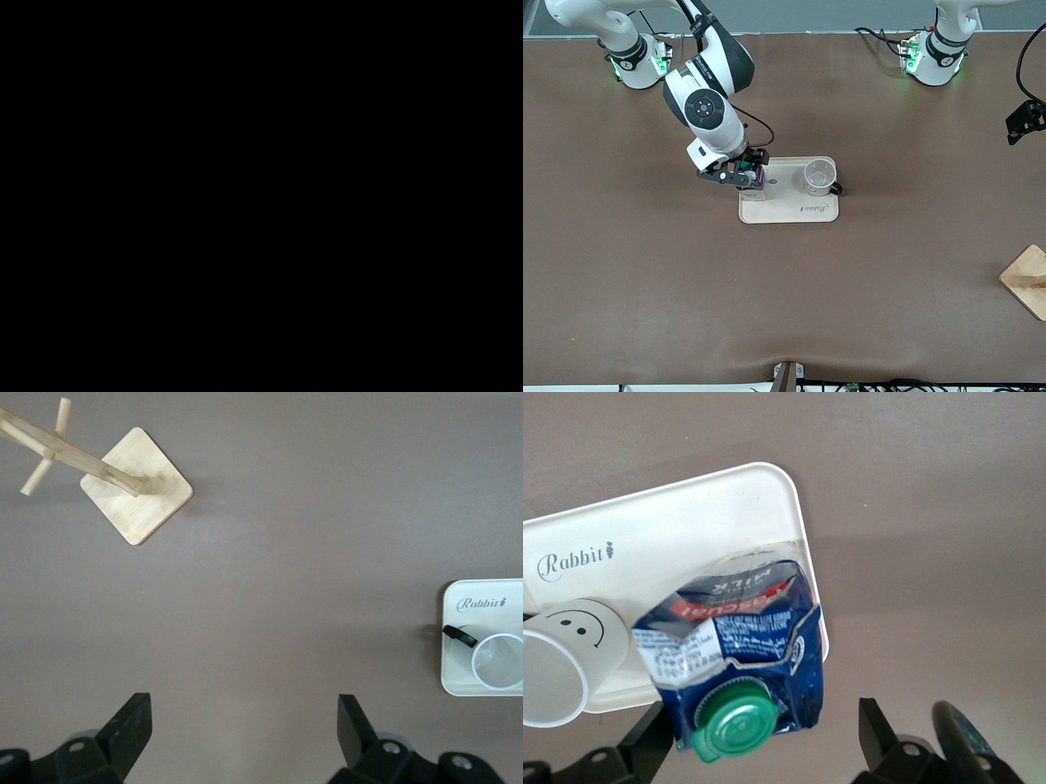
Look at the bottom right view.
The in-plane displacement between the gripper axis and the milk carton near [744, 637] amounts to 6 mm left and 45 mm up.
